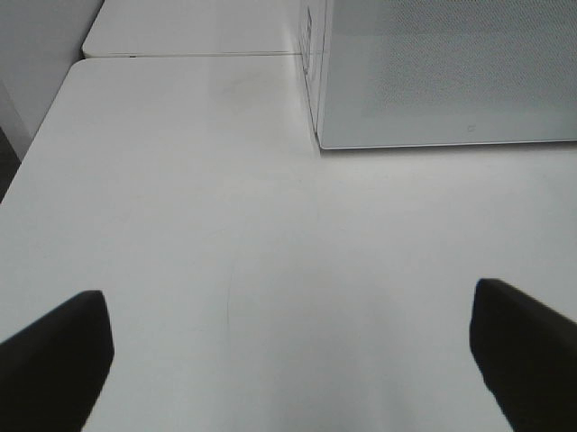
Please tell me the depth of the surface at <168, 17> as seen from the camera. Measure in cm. 79.0 cm
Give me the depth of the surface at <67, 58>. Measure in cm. 66.9 cm
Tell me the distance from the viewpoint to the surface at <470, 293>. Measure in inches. 16.4 in
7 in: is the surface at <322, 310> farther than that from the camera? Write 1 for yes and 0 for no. 1
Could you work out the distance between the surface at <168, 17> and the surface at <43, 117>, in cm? 30.9 cm
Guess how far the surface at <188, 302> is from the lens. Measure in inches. 16.0 in
